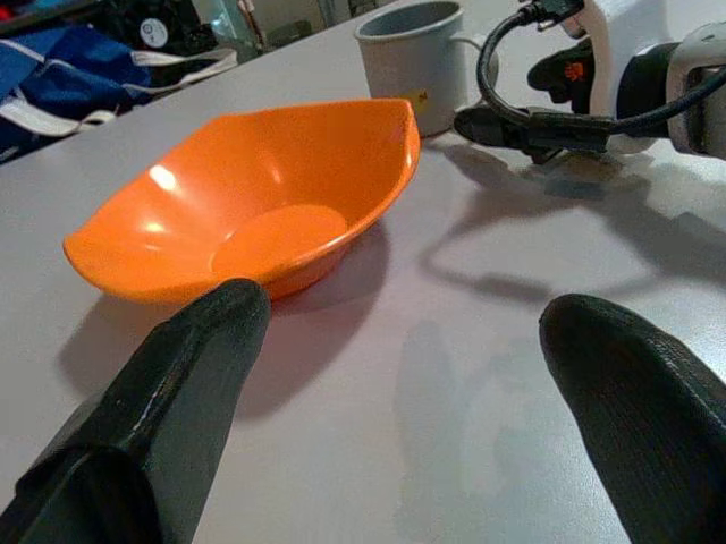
How far back is the surface at [599, 234] relative to the surface at [663, 298], as seen by the camera?
[a] 2.0 inches
[b] 1.3 inches
[c] 2.9 inches
[b] 1.3 inches
Compute the depth of the surface at [563, 122] in camera coordinates.
[a] 8.8 inches
[b] 14.9 inches
[a] 8.8 inches
Length of the straight line joining the surface at [518, 258] and the surface at [442, 240]?
[a] 3.1 inches
[b] 0.8 inches
[c] 1.6 inches
[c] 1.6 inches
